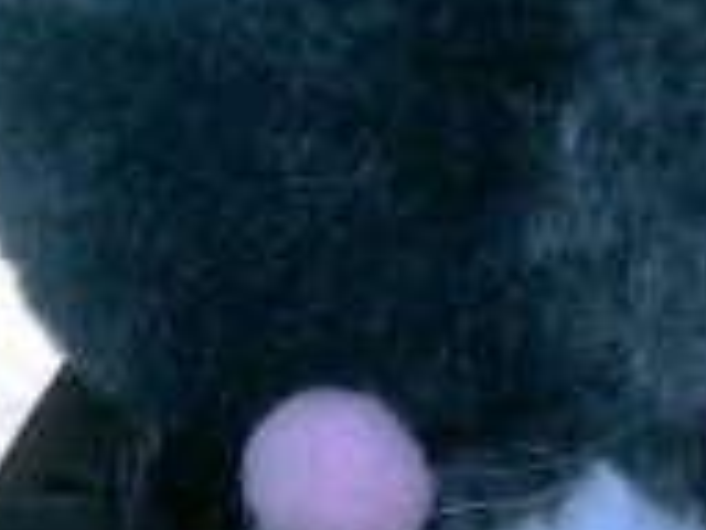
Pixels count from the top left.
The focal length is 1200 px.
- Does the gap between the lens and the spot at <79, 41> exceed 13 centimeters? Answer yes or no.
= no
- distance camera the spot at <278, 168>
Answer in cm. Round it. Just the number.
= 7
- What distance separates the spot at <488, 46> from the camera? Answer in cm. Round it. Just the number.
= 7
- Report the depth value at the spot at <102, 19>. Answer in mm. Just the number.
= 71
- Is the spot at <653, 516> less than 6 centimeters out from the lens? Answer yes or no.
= no
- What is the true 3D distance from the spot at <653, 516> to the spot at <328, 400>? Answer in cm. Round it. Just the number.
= 2
